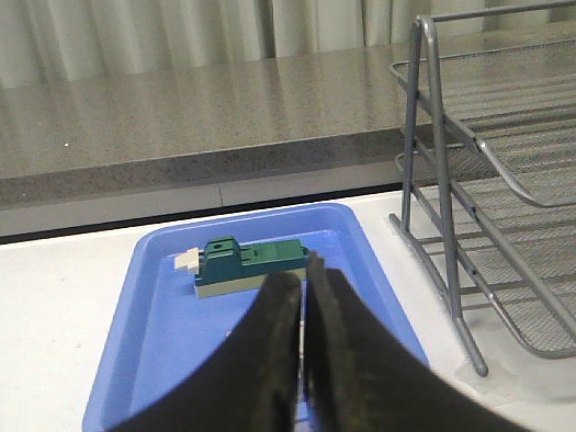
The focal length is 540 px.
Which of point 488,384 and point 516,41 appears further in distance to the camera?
point 516,41

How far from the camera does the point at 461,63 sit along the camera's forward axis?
0.643 meters

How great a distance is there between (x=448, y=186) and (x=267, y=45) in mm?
921

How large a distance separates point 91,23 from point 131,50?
0.114 m

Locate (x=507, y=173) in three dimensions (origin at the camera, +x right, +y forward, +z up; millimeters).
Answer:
(151, 367, 29)

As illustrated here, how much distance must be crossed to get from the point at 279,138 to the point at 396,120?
0.169 metres

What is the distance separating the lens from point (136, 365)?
0.498 m

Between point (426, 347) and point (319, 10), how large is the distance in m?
0.934

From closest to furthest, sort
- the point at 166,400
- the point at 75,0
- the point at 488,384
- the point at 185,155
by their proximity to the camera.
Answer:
the point at 166,400, the point at 488,384, the point at 185,155, the point at 75,0

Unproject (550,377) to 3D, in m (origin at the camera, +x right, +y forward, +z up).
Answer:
(0.209, 0.436, -0.128)

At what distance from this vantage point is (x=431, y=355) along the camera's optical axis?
0.474 m

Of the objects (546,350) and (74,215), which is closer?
(546,350)

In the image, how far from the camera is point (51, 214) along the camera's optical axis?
750 mm

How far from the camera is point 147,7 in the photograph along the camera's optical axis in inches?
48.07

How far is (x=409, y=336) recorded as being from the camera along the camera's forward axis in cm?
45.3

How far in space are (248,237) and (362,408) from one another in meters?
0.607

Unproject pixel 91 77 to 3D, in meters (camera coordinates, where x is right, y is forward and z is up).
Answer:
(-0.470, 1.288, 0.333)

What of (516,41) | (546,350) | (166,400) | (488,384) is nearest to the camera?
(166,400)

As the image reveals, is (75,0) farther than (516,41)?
Yes

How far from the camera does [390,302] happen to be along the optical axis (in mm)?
495

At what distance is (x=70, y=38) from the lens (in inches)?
48.49

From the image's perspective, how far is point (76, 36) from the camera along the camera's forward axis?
123.7 centimetres
